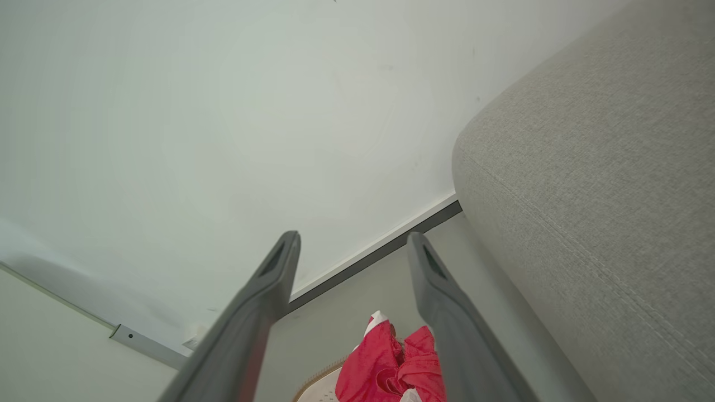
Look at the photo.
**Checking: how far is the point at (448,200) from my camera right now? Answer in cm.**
~75.7 centimeters.

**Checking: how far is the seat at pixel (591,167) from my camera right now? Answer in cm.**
~21.7 centimeters.

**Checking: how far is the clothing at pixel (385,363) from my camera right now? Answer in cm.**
~43.5 centimeters.

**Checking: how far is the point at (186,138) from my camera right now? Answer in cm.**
~62.9 centimeters.

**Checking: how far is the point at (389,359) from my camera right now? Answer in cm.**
~43.4 centimeters.

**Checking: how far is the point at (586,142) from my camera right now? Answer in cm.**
~23.2 centimeters.

